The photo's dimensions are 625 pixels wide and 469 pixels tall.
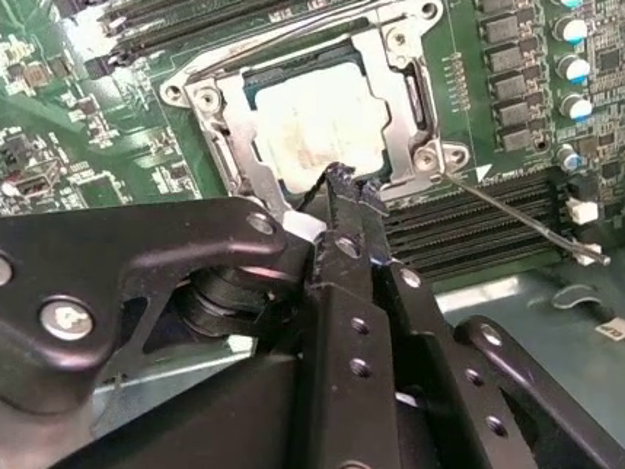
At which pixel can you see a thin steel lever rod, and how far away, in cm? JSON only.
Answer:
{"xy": [523, 216], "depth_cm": 23.4}

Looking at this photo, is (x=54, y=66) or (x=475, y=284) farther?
(x=475, y=284)

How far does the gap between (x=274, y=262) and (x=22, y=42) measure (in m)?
0.148

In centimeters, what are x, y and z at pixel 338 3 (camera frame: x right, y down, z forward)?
(0.9, -7.7, 19.4)

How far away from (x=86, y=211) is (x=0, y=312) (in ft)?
0.088

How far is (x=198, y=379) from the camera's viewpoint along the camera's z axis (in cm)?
26.2

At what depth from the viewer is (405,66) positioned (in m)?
0.204

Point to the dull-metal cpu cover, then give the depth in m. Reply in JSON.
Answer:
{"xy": [396, 109], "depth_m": 0.207}

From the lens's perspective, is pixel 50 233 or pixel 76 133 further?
pixel 76 133

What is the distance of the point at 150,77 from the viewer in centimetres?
20.7

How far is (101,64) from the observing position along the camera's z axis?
204 mm

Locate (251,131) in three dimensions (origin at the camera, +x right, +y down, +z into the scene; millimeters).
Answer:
(-22, -37, 210)

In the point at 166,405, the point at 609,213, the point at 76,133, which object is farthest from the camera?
the point at 609,213

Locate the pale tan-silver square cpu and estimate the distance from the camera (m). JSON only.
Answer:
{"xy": [319, 120], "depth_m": 0.208}

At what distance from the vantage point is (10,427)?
6.4 centimetres

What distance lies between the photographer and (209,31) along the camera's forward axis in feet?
0.648

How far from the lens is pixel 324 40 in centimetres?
20.0

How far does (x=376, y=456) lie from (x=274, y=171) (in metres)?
0.160

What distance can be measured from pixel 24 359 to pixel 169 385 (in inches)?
8.29

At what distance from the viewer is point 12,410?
0.066 metres
